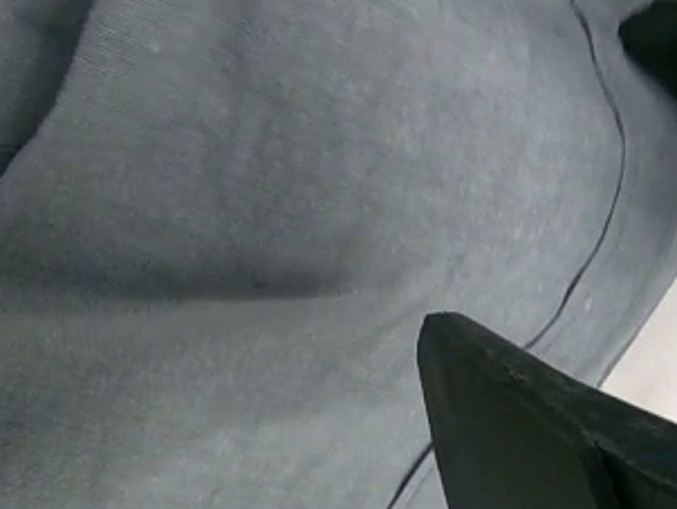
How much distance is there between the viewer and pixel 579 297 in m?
0.268

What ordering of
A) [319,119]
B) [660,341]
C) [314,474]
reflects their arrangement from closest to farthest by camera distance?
[319,119]
[314,474]
[660,341]

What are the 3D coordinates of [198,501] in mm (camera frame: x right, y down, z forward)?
(-31, 54, 193)

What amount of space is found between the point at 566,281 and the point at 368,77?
4.39 inches

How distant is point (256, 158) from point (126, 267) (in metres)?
0.031

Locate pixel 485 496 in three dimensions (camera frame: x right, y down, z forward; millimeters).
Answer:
(19, 32, 119)

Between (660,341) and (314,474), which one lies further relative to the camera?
(660,341)

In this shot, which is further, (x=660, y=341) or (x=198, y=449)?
(x=660, y=341)

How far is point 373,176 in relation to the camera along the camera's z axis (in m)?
0.183

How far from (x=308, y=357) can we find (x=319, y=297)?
0.015m

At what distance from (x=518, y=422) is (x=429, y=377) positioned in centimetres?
4.3

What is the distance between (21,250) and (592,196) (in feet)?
0.533

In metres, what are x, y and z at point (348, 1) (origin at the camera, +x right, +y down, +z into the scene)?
(0.002, -0.046, 0.161)

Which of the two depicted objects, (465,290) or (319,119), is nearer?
(319,119)

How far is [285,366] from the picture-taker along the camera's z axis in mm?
193

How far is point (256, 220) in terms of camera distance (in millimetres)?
167

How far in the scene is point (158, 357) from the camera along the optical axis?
0.168 m

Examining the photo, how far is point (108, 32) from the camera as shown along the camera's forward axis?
0.132m

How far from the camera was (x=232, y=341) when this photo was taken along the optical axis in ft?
0.589

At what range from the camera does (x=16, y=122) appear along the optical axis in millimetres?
134

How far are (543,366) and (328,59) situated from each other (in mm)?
73

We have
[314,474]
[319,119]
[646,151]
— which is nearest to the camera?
[319,119]

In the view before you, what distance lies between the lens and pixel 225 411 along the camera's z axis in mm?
185
